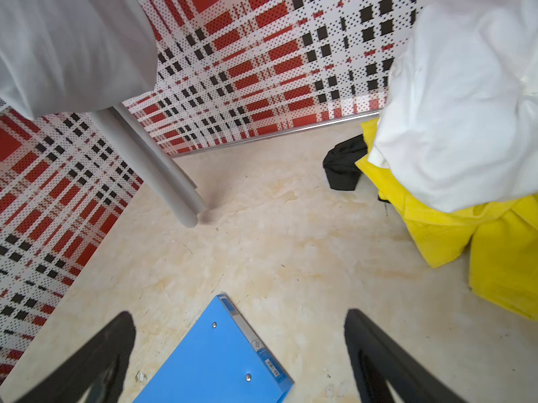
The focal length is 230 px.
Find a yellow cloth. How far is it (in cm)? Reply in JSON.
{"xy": [494, 232], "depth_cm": 24.3}
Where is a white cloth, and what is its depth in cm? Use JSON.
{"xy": [467, 140], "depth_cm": 20.7}
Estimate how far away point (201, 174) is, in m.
0.674
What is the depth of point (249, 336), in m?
0.316
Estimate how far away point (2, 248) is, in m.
0.584
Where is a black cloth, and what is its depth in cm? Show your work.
Pixel: (342, 172)
Opposite edges: (340, 143), (355, 186)
Span in the image = sqrt((355 - 340)**2 + (186 - 143)**2) = 46 px
True span ~ 8.1 cm
Depth = focal length * true span / span in the image = 230 * 8.1 / 46 = 40.5 cm
